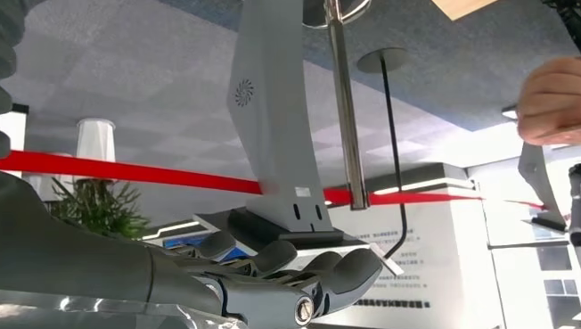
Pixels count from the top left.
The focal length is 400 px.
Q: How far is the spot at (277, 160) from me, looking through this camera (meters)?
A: 1.166 m.
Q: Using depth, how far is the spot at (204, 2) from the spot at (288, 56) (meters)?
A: They're about 0.500 m apart.
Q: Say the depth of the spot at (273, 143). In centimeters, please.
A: Estimated at 116.5 cm.
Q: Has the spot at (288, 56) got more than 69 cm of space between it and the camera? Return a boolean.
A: True
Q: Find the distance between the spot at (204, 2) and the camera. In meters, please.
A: Maybe 1.539 m.
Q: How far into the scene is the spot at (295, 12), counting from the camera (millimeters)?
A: I'd estimate 1347 mm.
